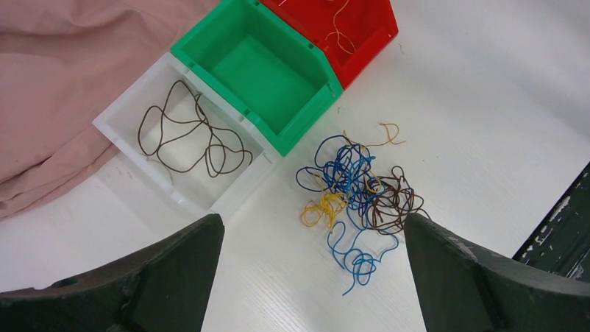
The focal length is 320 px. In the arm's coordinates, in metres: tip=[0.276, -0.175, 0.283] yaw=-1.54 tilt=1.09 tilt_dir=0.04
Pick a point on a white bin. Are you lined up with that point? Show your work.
White bin: pixel (204, 194)
Where the gripper would land if lowered straight down: (315, 234)
Error right in the picture: about -0.146 m
Error up in the picture: about 0.053 m
Picture right, in the arm's axes = (cos(yaw), sin(yaw)) = (cos(-1.54), sin(-1.54)) = (0.031, -1.000)
Picture up, in the arm's axes = (-sin(yaw), cos(yaw)) = (1.000, 0.031)
Move = error right * picture right + error up * picture up = -0.146 * (0.031, -1.000) + 0.053 * (1.000, 0.031) = (0.048, 0.148) m
Goal = tip + move = (0.276, -0.175) + (0.048, 0.148) = (0.324, -0.027) m
Length of the move = sqrt(0.048^2 + 0.148^2) = 0.156 m
Lined up (within 0.02 m)? 0.156 >= 0.02, so no
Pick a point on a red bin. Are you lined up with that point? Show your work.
Red bin: pixel (363, 20)
Where the gripper would land if lowered straight down: (315, 234)
Error right in the picture: about 0.068 m
Error up in the picture: about 0.301 m
Picture right, in the arm's axes = (cos(yaw), sin(yaw)) = (cos(-1.54), sin(-1.54)) = (0.031, -1.000)
Picture up, in the arm's axes = (-sin(yaw), cos(yaw)) = (1.000, 0.031)
Move = error right * picture right + error up * picture up = 0.068 * (0.031, -1.000) + 0.301 * (1.000, 0.031) = (0.303, -0.059) m
Goal = tip + move = (0.276, -0.175) + (0.303, -0.059) = (0.579, -0.234) m
Length of the move = sqrt(0.303^2 + (-0.059)^2) = 0.309 m
Lined up (within 0.02 m)? 0.309 >= 0.02, so no
